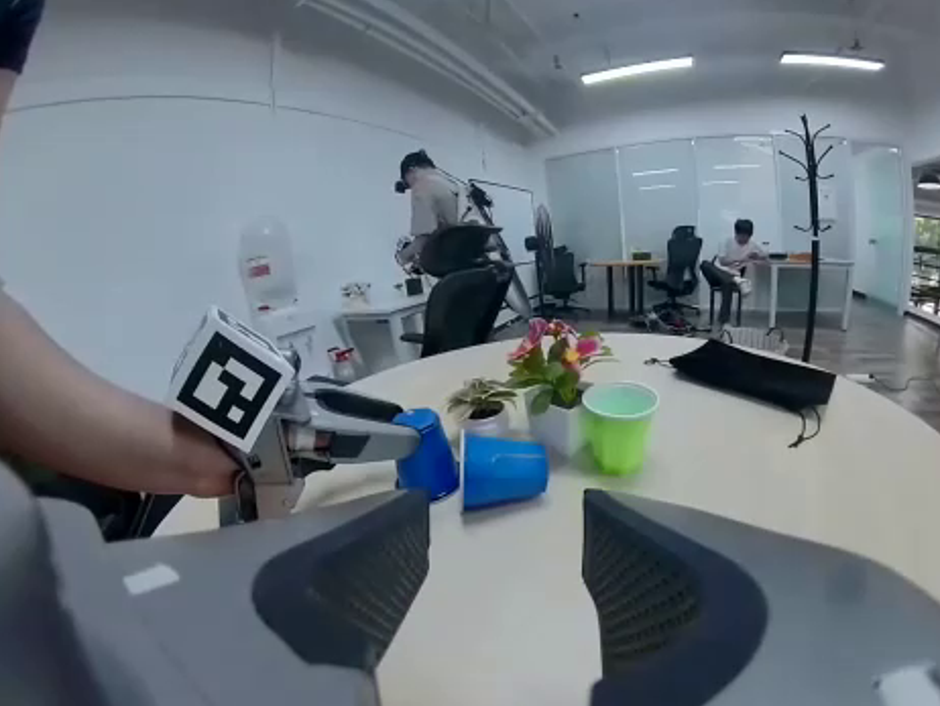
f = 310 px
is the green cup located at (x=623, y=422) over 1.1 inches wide yes
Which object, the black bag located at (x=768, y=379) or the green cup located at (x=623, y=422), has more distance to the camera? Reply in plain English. Measured from the camera, the farther of the black bag located at (x=768, y=379) and the green cup located at (x=623, y=422) is the black bag.
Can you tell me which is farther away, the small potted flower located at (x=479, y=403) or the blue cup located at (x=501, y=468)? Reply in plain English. Looking at the small potted flower located at (x=479, y=403) and the blue cup located at (x=501, y=468), the one further back is the small potted flower.
